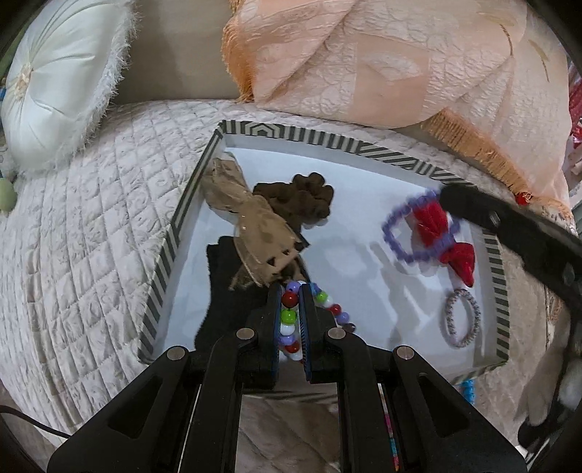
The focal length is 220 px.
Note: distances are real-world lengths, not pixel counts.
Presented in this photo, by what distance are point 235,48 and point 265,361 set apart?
11.84 inches

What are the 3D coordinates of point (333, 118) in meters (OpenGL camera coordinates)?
(0.063, 0.166, -0.274)

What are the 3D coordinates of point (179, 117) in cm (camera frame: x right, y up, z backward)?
(-15.7, 17.5, -26.4)

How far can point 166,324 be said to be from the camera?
141mm

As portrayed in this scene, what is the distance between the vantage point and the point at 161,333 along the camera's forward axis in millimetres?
132

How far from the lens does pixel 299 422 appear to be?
4.91 inches

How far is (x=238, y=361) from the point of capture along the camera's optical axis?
6.7cm

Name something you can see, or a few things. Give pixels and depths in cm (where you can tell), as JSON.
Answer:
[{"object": "striped tray", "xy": [171, 240], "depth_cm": 14.6}, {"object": "silver-grey hair tie", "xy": [463, 317]}, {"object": "multicolour bead bracelet", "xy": [288, 316]}, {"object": "red bow", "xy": [462, 258], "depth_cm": 17.8}, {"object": "black cloth", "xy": [226, 284], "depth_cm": 12.5}]

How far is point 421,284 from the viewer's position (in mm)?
182

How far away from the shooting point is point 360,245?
0.192m

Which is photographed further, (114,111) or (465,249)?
(114,111)

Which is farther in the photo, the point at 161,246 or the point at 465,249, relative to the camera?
the point at 465,249

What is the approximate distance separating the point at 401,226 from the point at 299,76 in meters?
0.231

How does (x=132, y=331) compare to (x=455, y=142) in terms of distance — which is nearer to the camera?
(x=132, y=331)

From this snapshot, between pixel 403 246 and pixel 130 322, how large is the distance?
0.839 feet

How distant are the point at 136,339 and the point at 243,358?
132 mm

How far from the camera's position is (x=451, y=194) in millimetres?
99

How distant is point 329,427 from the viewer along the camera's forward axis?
12.4 cm
